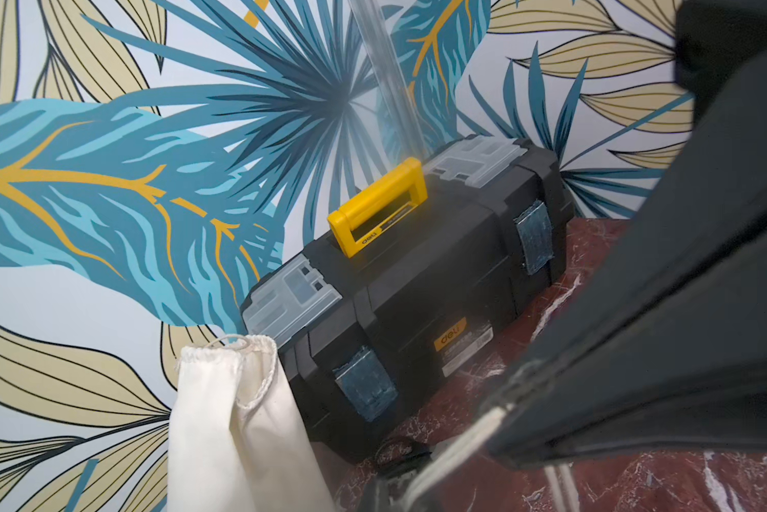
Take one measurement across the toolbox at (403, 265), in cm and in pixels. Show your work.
True size ≈ 24.5 cm
Edge pixels: (345, 203), (482, 349)
Size in pixels = √((482 - 345)² + (349 - 203)²) = 200 px
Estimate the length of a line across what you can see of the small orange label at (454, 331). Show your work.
True size ≈ 4.8 cm
Edge pixels: (435, 347), (466, 322)
Size in pixels = √((466 - 435)² + (347 - 322)²) = 40 px
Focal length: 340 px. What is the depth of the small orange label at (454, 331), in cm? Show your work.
Depth = focal length · true size / size in pixels = 340 · 4.8 / 40 = 40.8 cm
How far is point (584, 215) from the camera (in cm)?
63.9
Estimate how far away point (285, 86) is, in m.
0.521
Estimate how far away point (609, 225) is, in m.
0.540
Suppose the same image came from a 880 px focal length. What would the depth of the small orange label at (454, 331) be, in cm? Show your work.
Depth = focal length · true size / size in pixels = 880 · 4.8 / 40 = 105.6 cm
